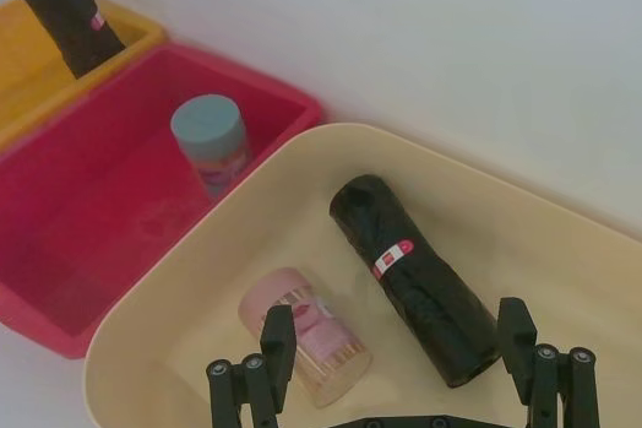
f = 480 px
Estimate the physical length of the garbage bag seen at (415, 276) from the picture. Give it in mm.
161mm
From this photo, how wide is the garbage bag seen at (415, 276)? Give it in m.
0.044m
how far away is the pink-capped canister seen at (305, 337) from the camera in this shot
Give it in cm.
29.5cm
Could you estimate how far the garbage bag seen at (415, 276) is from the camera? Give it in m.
0.313m
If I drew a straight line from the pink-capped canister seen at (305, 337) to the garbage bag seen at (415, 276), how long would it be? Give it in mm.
80mm
